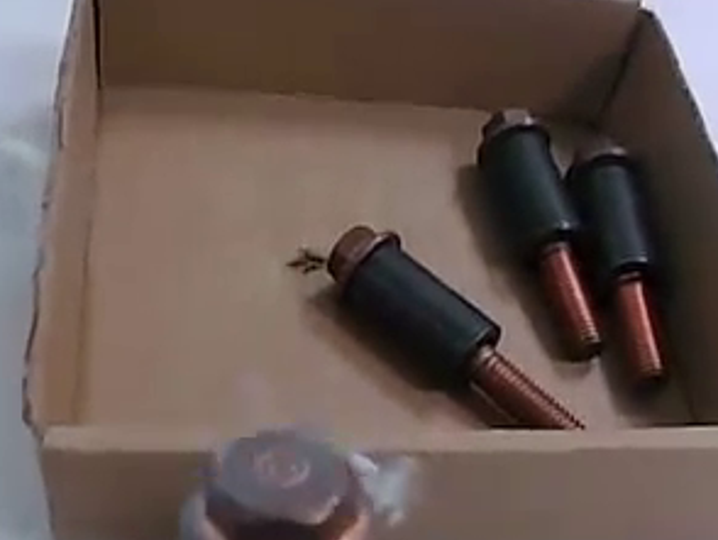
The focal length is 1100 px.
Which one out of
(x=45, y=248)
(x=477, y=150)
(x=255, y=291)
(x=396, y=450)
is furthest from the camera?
(x=477, y=150)

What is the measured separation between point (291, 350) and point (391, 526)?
6.3 cm

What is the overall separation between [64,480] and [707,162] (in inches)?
6.89

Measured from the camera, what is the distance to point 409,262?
0.926 feet

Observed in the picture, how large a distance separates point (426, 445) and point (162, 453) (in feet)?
0.165

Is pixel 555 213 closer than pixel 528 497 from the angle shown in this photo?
No

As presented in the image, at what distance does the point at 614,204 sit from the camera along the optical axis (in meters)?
0.301

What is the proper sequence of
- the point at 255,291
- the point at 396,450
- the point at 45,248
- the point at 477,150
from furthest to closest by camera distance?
1. the point at 477,150
2. the point at 255,291
3. the point at 45,248
4. the point at 396,450

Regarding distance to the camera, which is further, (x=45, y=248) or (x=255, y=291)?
(x=255, y=291)

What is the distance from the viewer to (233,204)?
31.4 cm

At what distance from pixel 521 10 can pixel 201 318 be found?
12.7cm

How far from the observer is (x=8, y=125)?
33.0cm

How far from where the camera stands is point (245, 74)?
327mm

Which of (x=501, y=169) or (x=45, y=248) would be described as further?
(x=501, y=169)

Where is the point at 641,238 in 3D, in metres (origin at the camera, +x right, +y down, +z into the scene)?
(0.073, -0.008, 0.294)

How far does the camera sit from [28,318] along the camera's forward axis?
11.01 inches

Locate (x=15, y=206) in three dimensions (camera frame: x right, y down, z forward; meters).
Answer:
(-0.096, -0.018, 0.307)

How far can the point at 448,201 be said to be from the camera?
32.4cm

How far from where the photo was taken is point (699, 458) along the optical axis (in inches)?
8.77

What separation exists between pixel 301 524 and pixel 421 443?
0.100 metres

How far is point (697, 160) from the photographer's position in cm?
28.8

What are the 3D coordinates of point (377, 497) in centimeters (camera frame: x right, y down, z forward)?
(0.4, 4.5, 21.5)

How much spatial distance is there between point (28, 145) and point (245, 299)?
0.289ft
